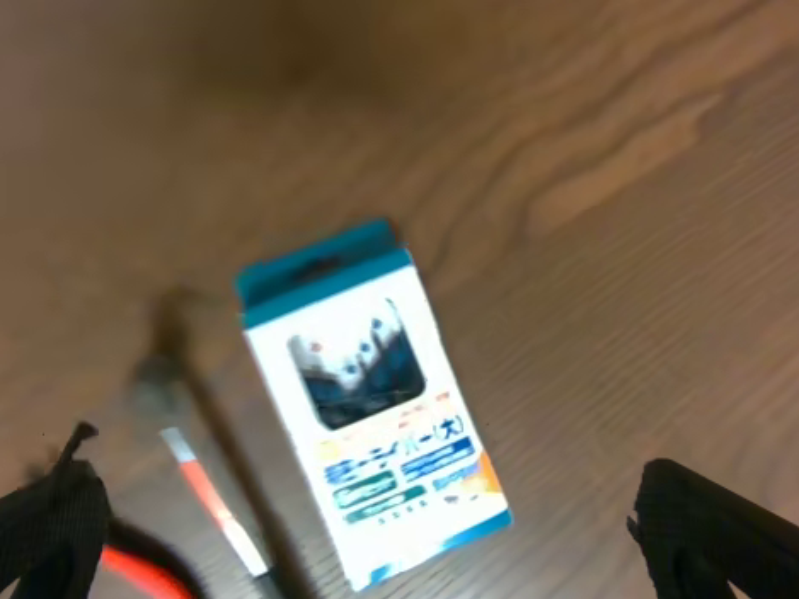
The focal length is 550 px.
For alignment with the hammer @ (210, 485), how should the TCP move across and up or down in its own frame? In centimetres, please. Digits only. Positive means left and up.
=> [7.2, -10.9]
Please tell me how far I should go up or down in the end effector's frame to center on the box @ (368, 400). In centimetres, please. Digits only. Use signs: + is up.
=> -6.4
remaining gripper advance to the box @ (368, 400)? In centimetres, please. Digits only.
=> 12.5
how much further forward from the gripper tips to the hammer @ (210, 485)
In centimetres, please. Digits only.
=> 12.3
